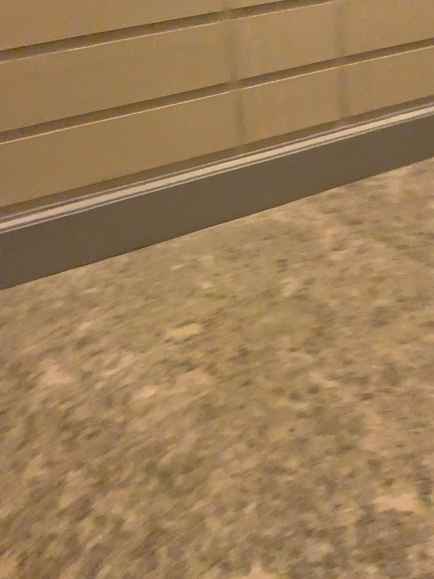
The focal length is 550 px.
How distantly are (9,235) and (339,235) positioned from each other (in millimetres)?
1461

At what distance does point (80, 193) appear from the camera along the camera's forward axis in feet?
8.34

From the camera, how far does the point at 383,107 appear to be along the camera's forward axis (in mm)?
2998

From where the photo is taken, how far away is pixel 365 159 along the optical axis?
3.03 metres

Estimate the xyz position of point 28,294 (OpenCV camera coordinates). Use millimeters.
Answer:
(-809, 24, 2370)

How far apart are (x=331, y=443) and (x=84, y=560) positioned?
0.64 m

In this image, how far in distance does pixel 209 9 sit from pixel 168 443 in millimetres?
1922

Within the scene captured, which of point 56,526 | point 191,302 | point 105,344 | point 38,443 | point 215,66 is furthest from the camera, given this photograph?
point 215,66

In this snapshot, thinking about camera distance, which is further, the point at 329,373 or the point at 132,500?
the point at 329,373

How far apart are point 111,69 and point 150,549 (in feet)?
6.38

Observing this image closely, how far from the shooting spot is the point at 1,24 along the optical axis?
2.15 m

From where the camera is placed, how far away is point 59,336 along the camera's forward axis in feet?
6.70

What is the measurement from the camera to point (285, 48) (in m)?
2.66

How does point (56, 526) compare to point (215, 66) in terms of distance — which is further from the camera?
point (215, 66)

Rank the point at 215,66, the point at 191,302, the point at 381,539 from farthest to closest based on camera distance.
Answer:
the point at 215,66 > the point at 191,302 > the point at 381,539

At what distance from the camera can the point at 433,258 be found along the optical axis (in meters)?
2.15

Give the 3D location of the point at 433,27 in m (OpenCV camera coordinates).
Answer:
(1.15, -1.39, 2.92)

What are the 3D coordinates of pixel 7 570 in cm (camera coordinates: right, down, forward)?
(-46, 61, 121)

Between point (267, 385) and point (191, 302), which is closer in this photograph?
point (267, 385)

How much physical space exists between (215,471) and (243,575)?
0.29 metres

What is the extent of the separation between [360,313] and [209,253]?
84 centimetres

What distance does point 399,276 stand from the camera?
2.06 m

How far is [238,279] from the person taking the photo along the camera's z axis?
2.23 meters
